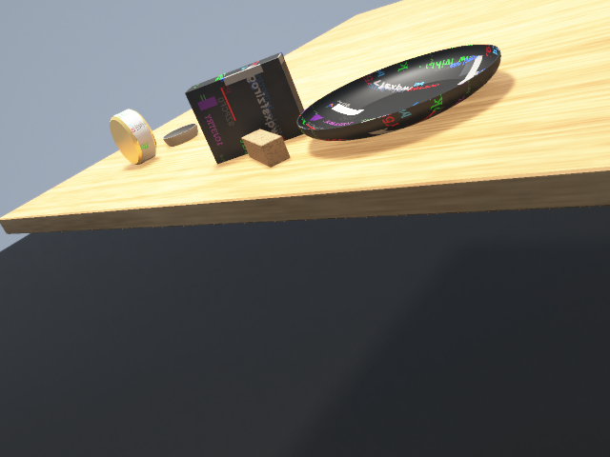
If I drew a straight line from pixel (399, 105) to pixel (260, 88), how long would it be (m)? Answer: 0.174
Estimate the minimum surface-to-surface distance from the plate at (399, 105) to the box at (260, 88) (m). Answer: 0.015
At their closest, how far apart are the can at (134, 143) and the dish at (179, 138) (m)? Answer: 0.031
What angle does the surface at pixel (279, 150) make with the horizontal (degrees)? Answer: 90
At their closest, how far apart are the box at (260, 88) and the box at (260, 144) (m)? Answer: 0.010
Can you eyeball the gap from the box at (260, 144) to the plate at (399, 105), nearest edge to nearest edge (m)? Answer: 0.021
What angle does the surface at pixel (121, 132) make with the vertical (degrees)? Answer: 1
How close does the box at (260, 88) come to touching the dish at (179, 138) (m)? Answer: 0.206
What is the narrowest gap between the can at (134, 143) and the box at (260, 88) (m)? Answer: 0.184
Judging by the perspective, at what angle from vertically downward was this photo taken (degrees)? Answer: 69
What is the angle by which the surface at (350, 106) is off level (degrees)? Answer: 23
